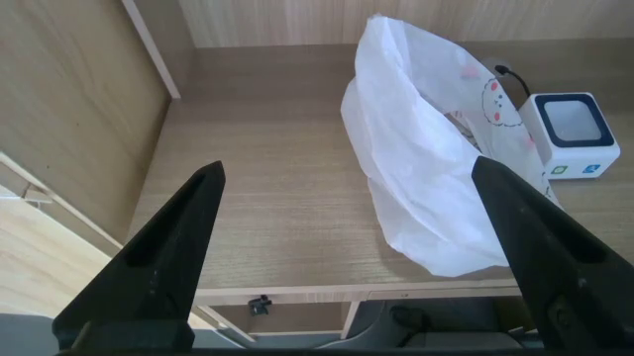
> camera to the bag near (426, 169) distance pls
0.357 m.
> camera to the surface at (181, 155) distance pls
0.486 m.
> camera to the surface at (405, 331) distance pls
1.023 m.
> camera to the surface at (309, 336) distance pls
0.982 m.
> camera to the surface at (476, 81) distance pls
0.470 m.
